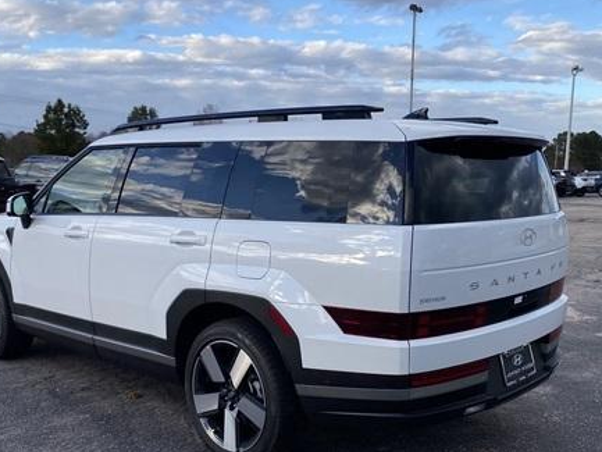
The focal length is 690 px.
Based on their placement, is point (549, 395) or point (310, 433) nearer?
point (310, 433)

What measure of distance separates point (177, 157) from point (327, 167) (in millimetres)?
1171

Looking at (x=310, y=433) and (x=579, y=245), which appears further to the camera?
(x=579, y=245)

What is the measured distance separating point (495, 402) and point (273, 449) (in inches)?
45.6

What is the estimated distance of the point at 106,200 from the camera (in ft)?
14.8

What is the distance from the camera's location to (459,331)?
10.6ft

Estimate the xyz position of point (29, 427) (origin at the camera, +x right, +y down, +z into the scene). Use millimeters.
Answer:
(-1672, 1243, 4167)

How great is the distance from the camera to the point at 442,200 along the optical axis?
128 inches

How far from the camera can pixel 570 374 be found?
5.42 metres

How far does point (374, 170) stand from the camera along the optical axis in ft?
10.7

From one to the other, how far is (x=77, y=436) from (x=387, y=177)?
2.44 metres

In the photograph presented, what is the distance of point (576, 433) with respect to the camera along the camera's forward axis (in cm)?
424

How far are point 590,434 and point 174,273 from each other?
8.96ft

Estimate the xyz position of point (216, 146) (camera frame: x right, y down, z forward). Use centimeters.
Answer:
(-49, -45, 397)

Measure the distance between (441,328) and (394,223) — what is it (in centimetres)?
54

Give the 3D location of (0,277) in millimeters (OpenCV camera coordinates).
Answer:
(-2370, 406, 5383)

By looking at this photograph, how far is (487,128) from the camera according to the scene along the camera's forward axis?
365 centimetres

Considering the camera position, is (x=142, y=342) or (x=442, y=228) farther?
(x=142, y=342)

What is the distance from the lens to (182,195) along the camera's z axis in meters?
4.03

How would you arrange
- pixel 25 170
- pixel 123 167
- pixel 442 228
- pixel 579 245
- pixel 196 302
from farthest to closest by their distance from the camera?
pixel 25 170 → pixel 579 245 → pixel 123 167 → pixel 196 302 → pixel 442 228

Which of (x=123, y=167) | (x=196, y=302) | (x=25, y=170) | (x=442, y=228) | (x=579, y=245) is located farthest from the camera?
(x=25, y=170)

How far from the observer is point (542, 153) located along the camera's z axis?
166 inches

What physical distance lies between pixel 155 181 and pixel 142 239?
394 mm
